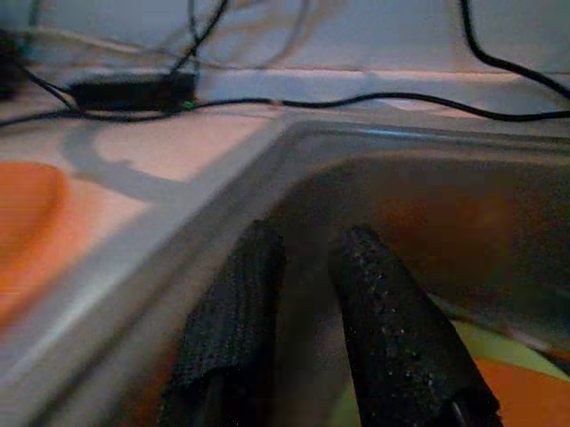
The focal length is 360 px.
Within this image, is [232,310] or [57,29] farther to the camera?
[57,29]

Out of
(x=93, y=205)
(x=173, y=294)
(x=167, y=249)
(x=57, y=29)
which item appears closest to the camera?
(x=173, y=294)

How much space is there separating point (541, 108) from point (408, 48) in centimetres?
12.4

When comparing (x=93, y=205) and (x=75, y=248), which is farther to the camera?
(x=93, y=205)

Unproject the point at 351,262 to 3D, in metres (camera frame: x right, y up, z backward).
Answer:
(0.016, -0.012, -0.082)

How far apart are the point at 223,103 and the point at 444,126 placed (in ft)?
0.725

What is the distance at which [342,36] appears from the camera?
33.7 centimetres

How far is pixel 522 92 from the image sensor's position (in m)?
0.299

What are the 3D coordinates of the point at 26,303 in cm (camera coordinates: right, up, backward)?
(-10.4, -3.8, -14.4)

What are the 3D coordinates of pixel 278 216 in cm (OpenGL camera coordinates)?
(-0.3, -0.4, -21.0)

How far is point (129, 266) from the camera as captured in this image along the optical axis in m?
0.161

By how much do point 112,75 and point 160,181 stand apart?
0.835ft

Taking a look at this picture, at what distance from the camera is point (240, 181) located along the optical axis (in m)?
0.231

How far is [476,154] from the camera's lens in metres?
0.261

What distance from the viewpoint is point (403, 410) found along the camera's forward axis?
0.055 meters

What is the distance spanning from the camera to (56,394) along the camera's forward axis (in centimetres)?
10.4

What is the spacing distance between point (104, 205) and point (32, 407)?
133mm

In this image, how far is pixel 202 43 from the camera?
32.1 cm

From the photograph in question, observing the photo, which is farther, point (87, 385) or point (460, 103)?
point (460, 103)

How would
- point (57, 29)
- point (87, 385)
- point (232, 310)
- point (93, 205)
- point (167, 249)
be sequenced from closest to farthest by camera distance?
1. point (232, 310)
2. point (87, 385)
3. point (167, 249)
4. point (93, 205)
5. point (57, 29)

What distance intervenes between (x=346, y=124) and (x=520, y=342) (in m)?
0.233

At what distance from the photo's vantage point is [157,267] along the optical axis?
15.5 centimetres

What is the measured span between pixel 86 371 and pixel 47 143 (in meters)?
0.272
